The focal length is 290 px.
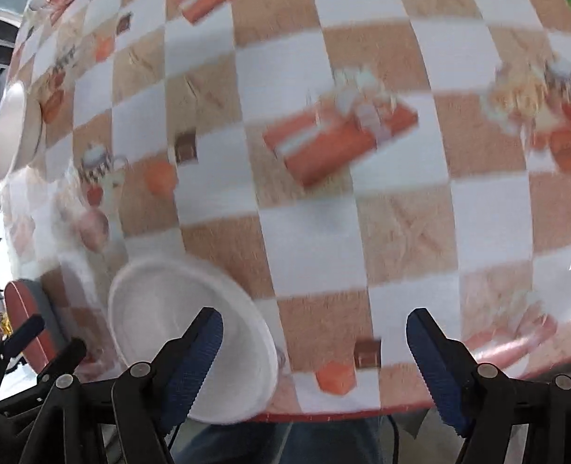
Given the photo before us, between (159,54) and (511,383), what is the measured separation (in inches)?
12.19

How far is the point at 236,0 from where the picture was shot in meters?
0.184

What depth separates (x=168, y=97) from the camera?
8.20 inches

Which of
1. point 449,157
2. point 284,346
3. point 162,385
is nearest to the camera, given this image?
point 162,385

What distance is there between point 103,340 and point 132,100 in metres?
0.254

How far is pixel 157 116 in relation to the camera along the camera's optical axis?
0.698 feet

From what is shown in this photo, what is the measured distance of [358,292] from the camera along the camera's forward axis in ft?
0.646

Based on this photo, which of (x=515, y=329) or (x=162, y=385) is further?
(x=515, y=329)

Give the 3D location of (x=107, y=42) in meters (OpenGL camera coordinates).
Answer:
(-0.199, 0.201, -0.217)

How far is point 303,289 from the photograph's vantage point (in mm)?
206

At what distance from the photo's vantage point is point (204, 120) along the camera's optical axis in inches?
8.02

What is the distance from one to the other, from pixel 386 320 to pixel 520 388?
14.0cm

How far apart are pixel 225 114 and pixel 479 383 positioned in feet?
0.706

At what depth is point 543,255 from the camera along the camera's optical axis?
0.159 metres

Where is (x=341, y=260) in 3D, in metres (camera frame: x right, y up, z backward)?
(0.039, -0.020, -0.197)

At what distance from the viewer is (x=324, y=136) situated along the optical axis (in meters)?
0.187

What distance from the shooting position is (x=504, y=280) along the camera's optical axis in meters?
0.170

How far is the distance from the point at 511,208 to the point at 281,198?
16.9cm

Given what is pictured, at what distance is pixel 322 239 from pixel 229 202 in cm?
7.3

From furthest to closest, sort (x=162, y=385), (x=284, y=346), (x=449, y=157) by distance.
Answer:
(x=284, y=346), (x=449, y=157), (x=162, y=385)

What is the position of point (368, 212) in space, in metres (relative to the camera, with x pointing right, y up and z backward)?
(0.055, 0.013, -0.188)

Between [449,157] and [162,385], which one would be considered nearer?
[162,385]
